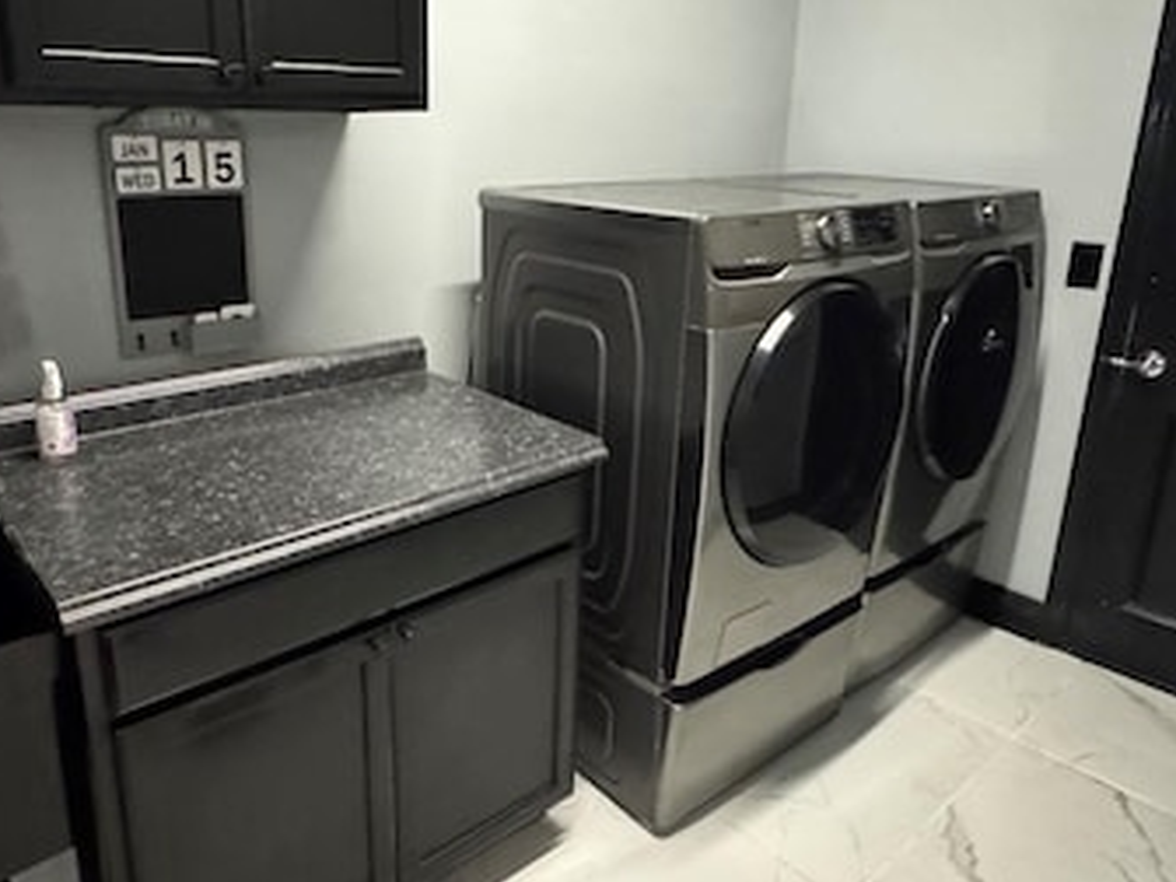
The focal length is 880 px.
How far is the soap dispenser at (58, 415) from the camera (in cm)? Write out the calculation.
Endpoints: (46, 359), (60, 459)
Physical size ~ 17.9 cm
Size in pixels = sqrt((60 - 46)**2 + (459 - 359)**2) = 101 px
Depth = focal length * physical size / size in pixels = 880 * 17.9 / 101 = 156.0 cm
